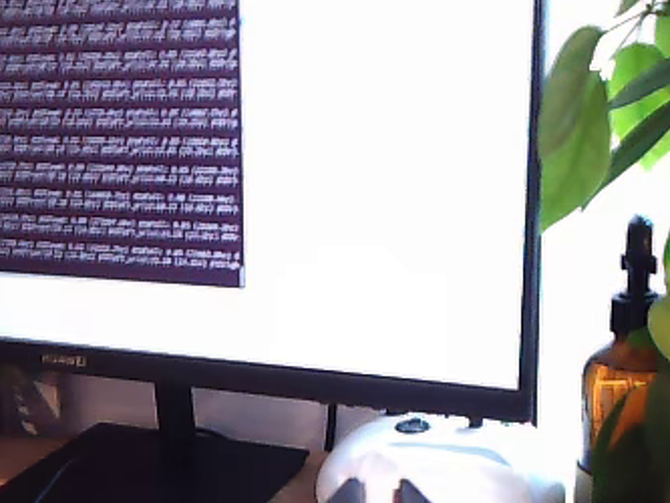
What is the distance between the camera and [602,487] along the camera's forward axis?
1.658 feet

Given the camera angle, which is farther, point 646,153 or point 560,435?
point 560,435

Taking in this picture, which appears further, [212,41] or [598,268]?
[598,268]

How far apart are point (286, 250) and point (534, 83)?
151 millimetres

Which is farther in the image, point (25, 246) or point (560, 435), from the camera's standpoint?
point (560, 435)

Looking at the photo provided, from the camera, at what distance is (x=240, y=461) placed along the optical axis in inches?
25.32

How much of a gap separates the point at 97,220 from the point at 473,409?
236 mm

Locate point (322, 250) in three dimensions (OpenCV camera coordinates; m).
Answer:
(-0.006, 0.000, 0.472)

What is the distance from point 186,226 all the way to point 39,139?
105mm

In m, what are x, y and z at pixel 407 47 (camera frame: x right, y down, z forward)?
(0.035, -0.097, 0.442)

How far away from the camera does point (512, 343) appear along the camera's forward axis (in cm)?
44.2

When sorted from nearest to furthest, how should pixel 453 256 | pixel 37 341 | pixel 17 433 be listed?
1. pixel 453 256
2. pixel 37 341
3. pixel 17 433

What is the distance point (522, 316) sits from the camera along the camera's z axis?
0.44 metres

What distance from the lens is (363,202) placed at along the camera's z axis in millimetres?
461

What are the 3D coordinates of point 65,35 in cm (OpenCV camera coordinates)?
(-14.7, -11.8, 51.7)

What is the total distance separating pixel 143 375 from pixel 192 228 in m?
0.09

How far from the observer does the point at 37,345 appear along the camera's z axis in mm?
553

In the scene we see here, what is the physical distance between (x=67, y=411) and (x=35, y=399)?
0.087ft

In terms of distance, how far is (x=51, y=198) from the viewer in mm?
534

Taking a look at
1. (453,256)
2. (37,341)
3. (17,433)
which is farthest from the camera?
(17,433)

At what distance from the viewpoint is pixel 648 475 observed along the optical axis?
49.7cm

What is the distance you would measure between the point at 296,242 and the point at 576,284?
209 mm

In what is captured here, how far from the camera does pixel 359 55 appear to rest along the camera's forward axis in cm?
45.2
